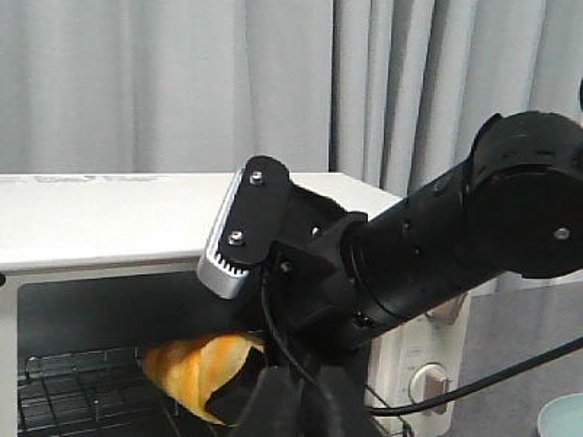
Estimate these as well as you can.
Input: Given 900 mm, is the oven @ x=89, y=208 nearer the camera than that? Write 1 for yes and 0 for no.
Output: 1
Input: Answer this for the image: point x=404, y=259 closer to the camera than point x=128, y=235? Write 1 for yes and 0 for no.
Output: 1
Input: Point x=540, y=145 is how far from the oven @ x=89, y=208?
Output: around 305 mm
Input: At what distance from the camera does point x=497, y=405 appear?
Output: around 695 mm
Input: Estimate the distance that separates point x=128, y=235 and point x=497, y=405.
Output: around 430 mm
Input: Give me the range from the camera to point x=189, y=19.
Output: around 704 mm
Input: By what amount is point x=303, y=211 deeper than point x=540, y=145?
Output: around 62 mm
